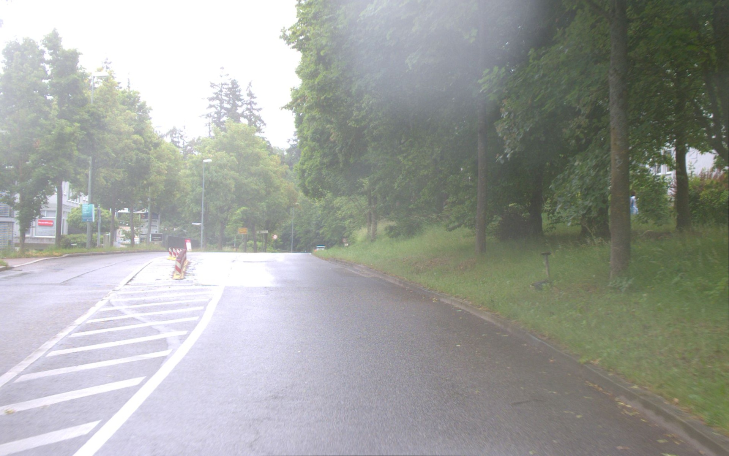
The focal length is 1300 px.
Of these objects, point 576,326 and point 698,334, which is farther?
point 576,326

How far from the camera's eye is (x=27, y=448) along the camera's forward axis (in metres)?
7.96

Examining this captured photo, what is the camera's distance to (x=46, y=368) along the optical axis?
462 inches

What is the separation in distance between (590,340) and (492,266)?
42.7 feet

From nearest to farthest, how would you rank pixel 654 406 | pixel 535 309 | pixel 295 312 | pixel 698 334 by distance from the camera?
pixel 654 406, pixel 698 334, pixel 535 309, pixel 295 312

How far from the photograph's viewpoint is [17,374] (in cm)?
1132

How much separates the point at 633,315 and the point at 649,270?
10.6ft

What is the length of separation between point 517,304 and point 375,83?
11235 millimetres

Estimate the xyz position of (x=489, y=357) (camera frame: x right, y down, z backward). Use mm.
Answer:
(1288, 1337, -13123)

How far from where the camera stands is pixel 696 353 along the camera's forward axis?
39.0ft

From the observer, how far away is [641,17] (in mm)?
22050

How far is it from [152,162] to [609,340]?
63730 millimetres

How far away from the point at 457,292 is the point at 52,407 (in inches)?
537

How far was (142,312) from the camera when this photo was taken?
1818 centimetres

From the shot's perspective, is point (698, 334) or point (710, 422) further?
point (698, 334)

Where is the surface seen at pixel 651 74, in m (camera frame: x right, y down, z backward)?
(4.91, -2.51, -22.08)

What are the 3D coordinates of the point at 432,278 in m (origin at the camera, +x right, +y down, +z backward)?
(1.40, 1.10, -25.95)

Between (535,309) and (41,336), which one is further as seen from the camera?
(535,309)

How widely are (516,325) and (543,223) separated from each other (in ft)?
63.6

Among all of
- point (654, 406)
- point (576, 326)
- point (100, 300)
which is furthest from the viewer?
point (100, 300)

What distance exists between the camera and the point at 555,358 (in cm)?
1296

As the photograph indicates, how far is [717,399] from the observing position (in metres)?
9.09

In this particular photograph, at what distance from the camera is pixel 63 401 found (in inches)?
381
